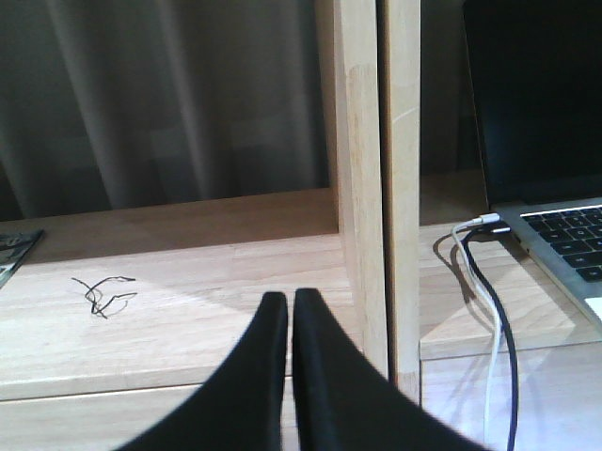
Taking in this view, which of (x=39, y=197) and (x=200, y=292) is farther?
(x=39, y=197)

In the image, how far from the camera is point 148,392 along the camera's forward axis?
0.35m

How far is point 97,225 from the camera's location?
0.58 metres

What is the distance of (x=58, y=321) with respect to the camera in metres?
0.41

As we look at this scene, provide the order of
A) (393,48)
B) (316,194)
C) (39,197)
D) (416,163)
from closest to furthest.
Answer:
(393,48), (416,163), (316,194), (39,197)

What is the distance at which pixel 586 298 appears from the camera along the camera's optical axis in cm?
34.5

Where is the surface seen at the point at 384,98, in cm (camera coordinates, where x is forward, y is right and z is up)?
(27.0, 5.5, 6.2)

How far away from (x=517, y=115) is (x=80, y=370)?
46.9 cm

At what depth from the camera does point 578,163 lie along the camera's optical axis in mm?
486

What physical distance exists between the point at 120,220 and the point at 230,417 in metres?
0.56

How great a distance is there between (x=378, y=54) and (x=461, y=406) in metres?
0.23

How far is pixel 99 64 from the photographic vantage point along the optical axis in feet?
2.01

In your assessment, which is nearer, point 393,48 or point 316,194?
point 393,48

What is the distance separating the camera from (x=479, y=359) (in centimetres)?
34.7

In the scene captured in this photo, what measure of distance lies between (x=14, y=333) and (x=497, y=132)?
19.45 inches

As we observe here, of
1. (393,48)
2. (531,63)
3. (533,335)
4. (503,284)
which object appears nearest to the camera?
(393,48)

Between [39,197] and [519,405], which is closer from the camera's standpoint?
[519,405]

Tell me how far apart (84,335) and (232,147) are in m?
0.35

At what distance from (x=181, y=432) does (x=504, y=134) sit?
49.8cm

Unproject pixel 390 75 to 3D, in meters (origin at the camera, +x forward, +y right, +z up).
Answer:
(0.259, 0.056, 0.072)

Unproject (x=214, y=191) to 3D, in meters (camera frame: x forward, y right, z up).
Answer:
(0.687, -0.111, 0.021)

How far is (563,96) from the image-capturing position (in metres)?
0.48

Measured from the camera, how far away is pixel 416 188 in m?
0.28
